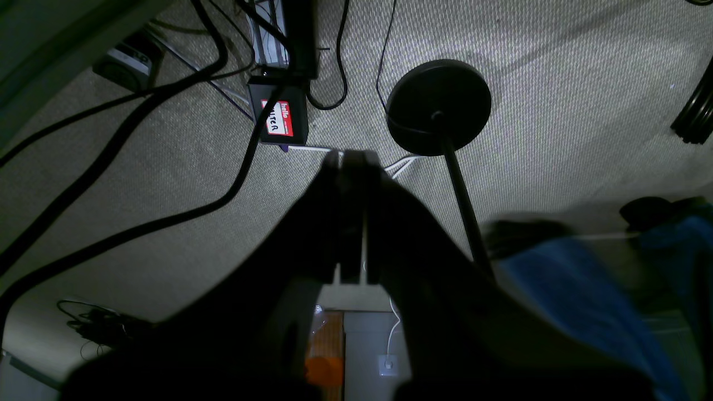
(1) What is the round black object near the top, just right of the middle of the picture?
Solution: It looks like a round black base with a thin pole attached to it.
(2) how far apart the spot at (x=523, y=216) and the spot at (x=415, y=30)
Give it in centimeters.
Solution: about 70.5 cm
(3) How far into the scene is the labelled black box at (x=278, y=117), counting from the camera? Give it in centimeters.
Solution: about 61.3 cm
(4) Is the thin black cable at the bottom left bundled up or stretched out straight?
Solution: It is bundled up in a loose tangle.
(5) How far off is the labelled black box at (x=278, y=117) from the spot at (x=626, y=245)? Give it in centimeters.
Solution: about 129.1 cm
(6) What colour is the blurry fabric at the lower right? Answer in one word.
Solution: Blue
